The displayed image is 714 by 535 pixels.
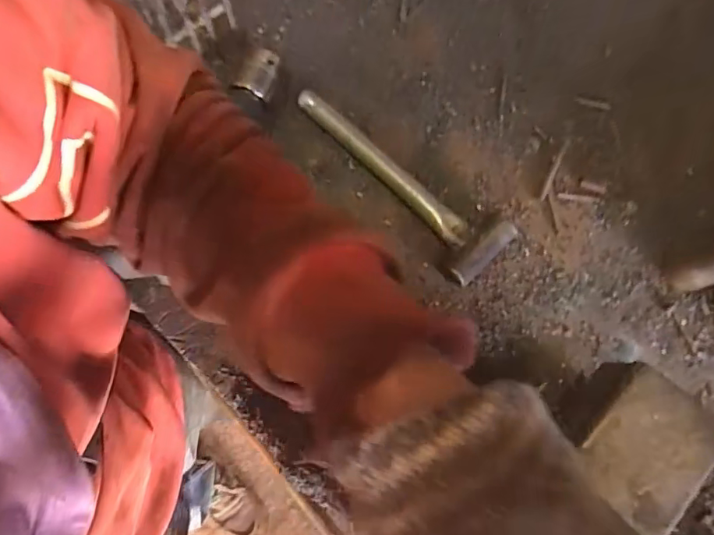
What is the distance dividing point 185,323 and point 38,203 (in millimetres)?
241

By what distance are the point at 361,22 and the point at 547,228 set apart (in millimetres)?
284

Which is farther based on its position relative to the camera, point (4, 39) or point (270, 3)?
point (270, 3)

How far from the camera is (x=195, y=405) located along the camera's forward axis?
1.774ft

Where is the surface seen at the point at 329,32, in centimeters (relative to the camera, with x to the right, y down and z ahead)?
(-2.9, -24.8, 51.4)

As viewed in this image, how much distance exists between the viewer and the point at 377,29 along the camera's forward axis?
1.681ft

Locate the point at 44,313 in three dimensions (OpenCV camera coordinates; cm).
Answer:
(-17.8, 2.6, 27.4)

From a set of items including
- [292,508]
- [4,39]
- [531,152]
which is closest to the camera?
[4,39]

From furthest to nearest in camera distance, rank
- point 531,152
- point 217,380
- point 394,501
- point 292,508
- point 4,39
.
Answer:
point 292,508 → point 531,152 → point 217,380 → point 4,39 → point 394,501

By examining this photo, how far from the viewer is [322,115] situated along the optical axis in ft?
1.55

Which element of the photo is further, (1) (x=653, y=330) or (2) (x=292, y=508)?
(2) (x=292, y=508)

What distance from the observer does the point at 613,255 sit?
0.45m

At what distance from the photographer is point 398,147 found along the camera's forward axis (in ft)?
1.59

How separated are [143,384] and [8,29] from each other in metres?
0.32

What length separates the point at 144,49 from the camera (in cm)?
23.2

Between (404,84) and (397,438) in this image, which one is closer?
(397,438)

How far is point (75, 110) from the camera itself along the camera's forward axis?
0.645 ft

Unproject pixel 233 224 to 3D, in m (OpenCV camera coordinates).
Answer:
(-0.052, -0.018, 0.206)

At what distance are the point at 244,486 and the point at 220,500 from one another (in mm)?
76

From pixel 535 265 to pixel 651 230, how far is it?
0.19 meters

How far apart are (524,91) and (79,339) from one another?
0.45m

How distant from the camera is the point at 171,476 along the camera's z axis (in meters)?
0.43

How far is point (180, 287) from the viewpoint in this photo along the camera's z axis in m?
0.25
